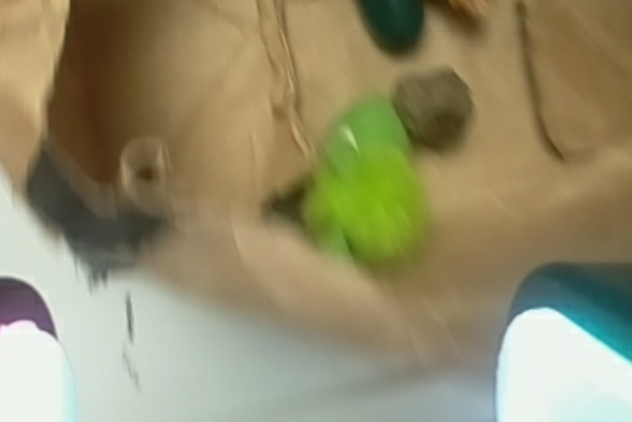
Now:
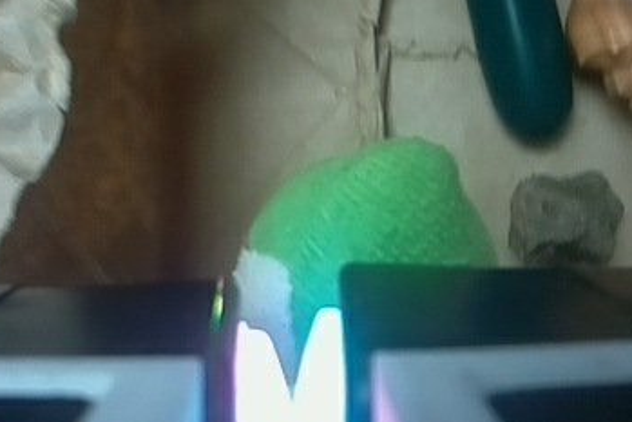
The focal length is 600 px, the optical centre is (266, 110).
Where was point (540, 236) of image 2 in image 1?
[427, 115]
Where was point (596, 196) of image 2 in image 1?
[455, 82]
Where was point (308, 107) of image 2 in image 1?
[220, 48]
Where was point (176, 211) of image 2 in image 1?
[110, 157]
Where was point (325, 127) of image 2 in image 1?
[237, 63]
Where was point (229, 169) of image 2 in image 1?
[156, 111]
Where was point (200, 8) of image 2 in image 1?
out of view
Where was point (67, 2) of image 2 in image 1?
out of view
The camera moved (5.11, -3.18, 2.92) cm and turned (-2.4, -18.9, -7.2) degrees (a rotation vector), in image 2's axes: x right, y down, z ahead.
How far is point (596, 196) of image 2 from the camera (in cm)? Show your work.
In image 1: (455, 82)
Lens distortion: too large to triangulate
Estimated depth ≈ 16.6 cm
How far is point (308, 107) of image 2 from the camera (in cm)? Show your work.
In image 1: (220, 48)
Lens distortion: small
With the camera's turn undone = (220, 48) rotated by (2.4, 18.9, 7.2) degrees = (431, 27)
Shift in x = 431 - 308 = 123 px
Pixels from centre = 431 - 266 = 165 px
Depth = (focal length × move right - pixels from centre × move ahead) / shift = (600 × 5.11 - 165 × 2.92) / 123 = (3066 - 481.8) / 123 = 2584.2 / 123 = 21.0 cm
